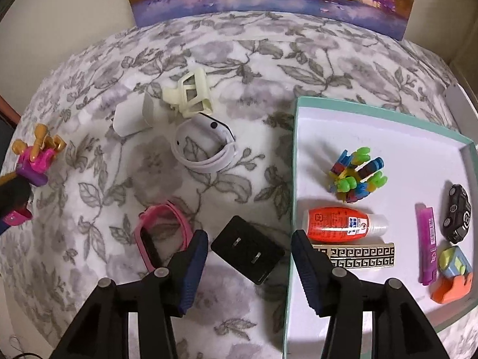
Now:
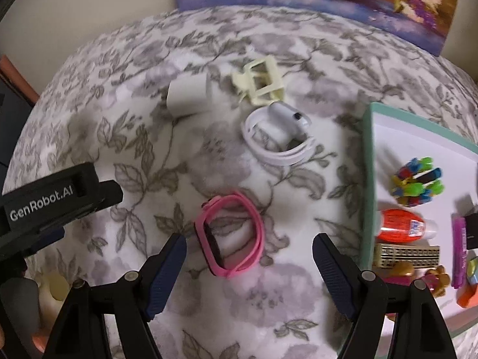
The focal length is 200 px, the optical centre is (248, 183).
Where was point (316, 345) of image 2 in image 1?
[259, 344]
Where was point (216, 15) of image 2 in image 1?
[168, 28]
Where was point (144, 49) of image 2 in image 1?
[104, 70]
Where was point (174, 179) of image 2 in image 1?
[122, 193]
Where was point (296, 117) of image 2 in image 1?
[213, 125]
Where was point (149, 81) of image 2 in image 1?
[105, 103]
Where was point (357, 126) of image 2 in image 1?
[290, 124]
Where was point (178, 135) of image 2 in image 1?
[125, 153]
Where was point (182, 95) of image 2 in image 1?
[125, 117]
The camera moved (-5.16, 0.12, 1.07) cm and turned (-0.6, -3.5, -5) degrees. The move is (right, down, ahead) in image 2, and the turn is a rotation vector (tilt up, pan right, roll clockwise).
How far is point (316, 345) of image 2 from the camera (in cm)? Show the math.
In image 1: (259, 344)
Lens distortion: too large to triangulate
Depth ≈ 11.8 cm
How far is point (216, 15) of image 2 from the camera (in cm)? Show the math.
In image 1: (168, 28)
Lens distortion: too large to triangulate
Depth ≈ 27.0 cm
